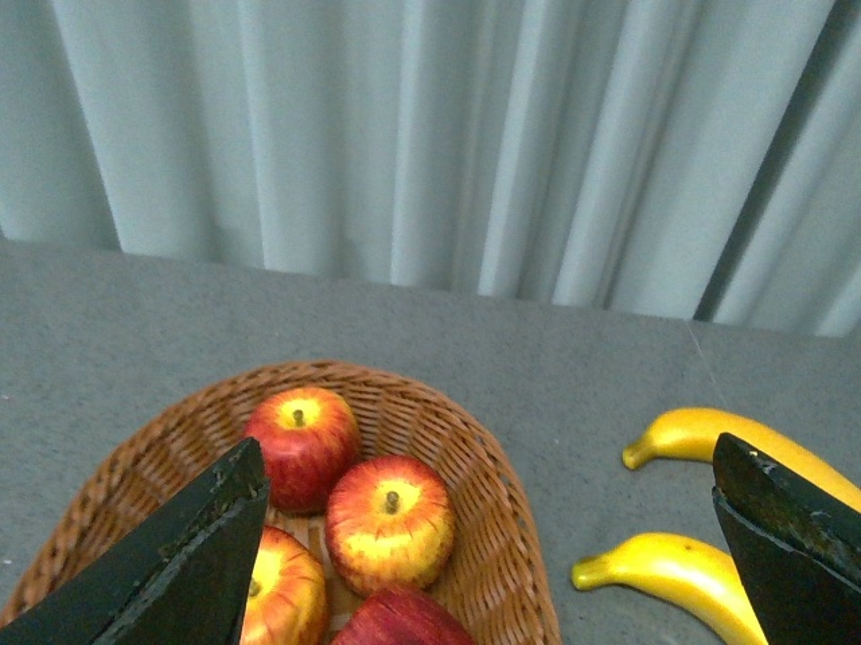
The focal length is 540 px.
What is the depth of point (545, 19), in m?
0.44
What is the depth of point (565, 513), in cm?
37.3
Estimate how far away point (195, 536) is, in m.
0.07
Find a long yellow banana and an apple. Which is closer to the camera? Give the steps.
Long yellow banana: at (680, 570), depth ≈ 31.2 cm
Apple: at (390, 513), depth ≈ 27.5 cm
Compare the depths: 27.5 < 31.2
Closer: apple
